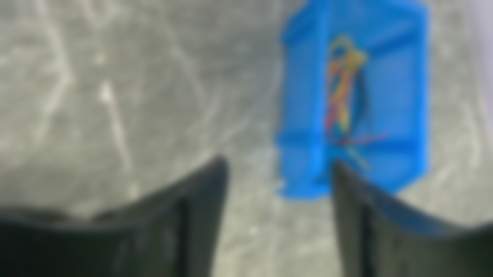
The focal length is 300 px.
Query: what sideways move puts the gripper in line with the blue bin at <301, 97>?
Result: That's 16 millimeters to the right.
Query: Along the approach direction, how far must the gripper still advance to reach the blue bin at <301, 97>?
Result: The blue bin at <301, 97>: 159 millimeters.
